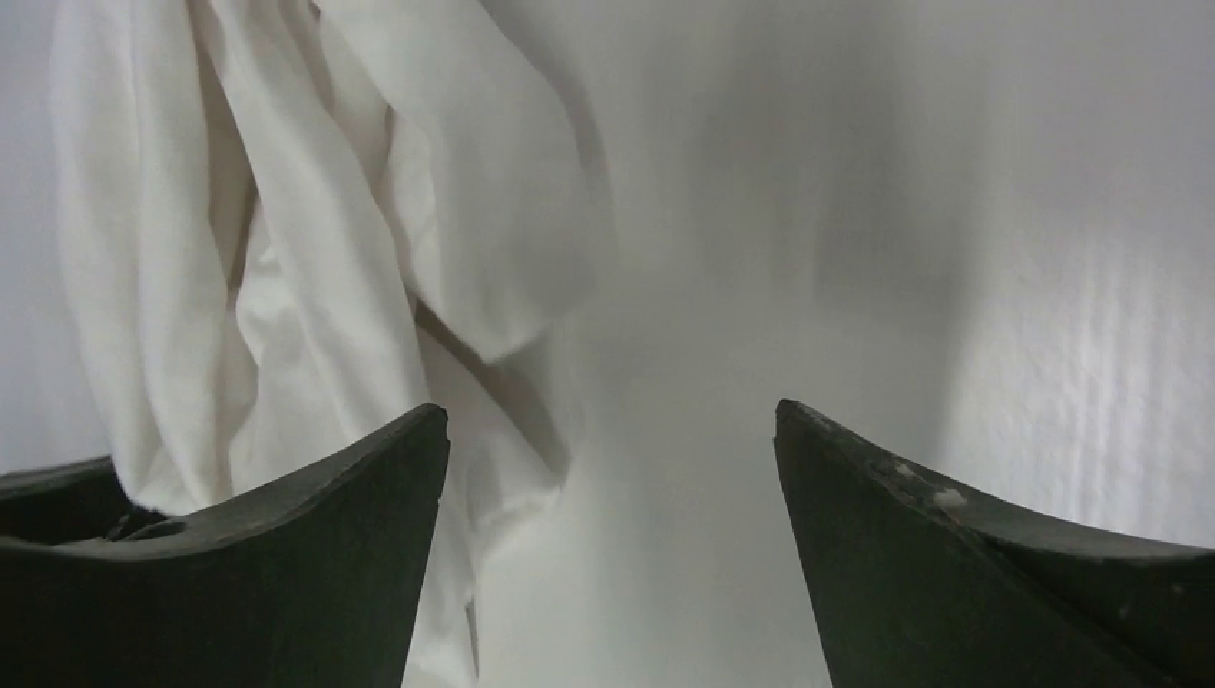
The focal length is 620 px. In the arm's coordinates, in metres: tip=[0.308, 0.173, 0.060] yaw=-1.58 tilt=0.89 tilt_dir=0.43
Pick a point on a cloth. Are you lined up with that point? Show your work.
Cloth: pixel (318, 151)
Spot straight below the gripper: (679, 389)
Offset right in the picture ≈ -0.081 m
Offset up in the picture ≈ 0.068 m
Picture right, in the arm's axes = (cos(yaw), sin(yaw)) = (cos(-1.58), sin(-1.58)) = (-0.009, -1.000)
Picture up, in the arm's axes = (-sin(yaw), cos(yaw)) = (1.000, -0.009)
Move = offset right * picture right + offset up * picture up = -0.081 * (-0.009, -1.000) + 0.068 * (1.000, -0.009) = (0.069, 0.080) m
Target = tip + move = (0.308, 0.173) + (0.069, 0.080) = (0.377, 0.253) m
Length of the move = sqrt(0.069^2 + 0.080^2) = 0.106 m
Lined up (within 0.02 m)? 0.106 >= 0.02, so no
